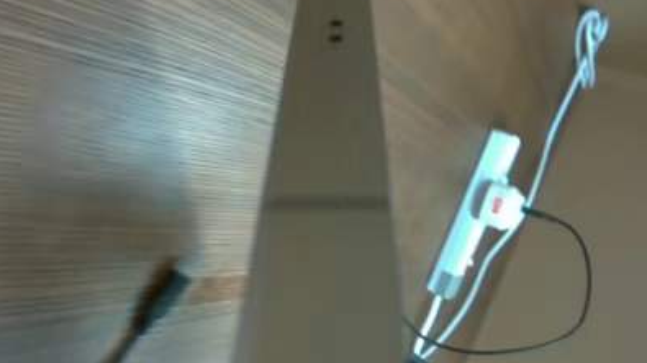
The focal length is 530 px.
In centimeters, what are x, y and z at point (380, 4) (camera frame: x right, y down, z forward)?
(3.5, -10.8, 32.4)

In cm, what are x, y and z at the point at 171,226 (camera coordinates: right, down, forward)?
(-7.1, 2.1, 25.0)

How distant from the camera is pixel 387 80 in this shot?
36.4 centimetres

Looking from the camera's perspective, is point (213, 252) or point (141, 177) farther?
point (213, 252)

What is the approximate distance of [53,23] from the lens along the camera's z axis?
176 millimetres

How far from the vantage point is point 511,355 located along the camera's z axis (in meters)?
0.941

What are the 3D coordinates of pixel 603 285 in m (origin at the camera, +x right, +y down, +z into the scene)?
(0.472, 0.175, 0.875)

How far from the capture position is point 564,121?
899 millimetres

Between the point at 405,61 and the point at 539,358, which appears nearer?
the point at 405,61

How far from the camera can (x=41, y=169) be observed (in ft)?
0.623

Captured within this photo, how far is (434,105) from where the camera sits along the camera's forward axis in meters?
0.442

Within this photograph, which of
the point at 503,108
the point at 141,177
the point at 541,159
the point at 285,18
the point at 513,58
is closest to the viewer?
the point at 141,177

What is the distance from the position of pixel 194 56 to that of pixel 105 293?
0.110 meters

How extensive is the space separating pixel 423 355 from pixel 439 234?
0.213m

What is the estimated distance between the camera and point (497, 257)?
0.860 m

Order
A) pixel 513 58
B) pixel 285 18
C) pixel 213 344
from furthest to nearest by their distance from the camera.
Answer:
pixel 513 58 > pixel 213 344 > pixel 285 18

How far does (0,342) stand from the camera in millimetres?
200

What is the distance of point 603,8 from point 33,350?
75.1cm

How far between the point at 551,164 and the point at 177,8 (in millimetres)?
857

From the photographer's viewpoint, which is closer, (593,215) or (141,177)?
(141,177)

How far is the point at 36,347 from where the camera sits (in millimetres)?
214

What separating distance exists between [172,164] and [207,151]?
0.064 feet

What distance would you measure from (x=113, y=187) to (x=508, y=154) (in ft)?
1.580
